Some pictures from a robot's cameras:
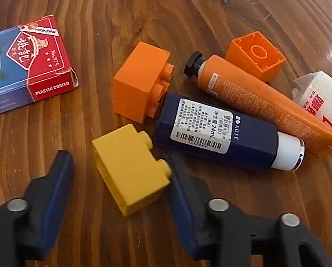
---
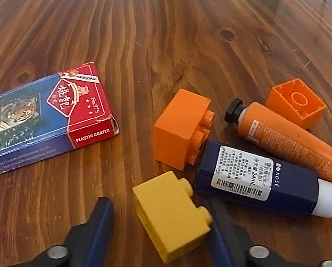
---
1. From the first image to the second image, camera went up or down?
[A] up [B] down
A
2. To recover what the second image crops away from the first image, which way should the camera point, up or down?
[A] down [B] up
A
